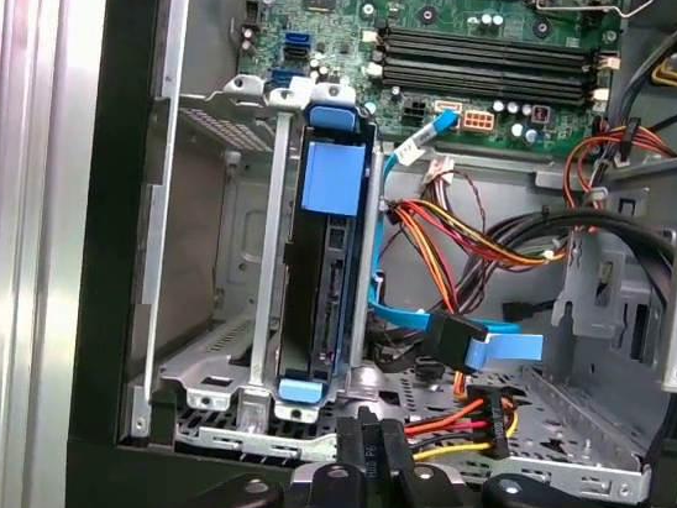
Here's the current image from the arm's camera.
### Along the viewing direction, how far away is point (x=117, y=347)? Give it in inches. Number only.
7.0

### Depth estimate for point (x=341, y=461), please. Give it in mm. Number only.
123

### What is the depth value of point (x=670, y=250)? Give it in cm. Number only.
22.1

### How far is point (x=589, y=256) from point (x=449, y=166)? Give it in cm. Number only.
10.2

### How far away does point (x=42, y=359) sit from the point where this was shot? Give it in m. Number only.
0.362

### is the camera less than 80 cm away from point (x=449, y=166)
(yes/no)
Yes

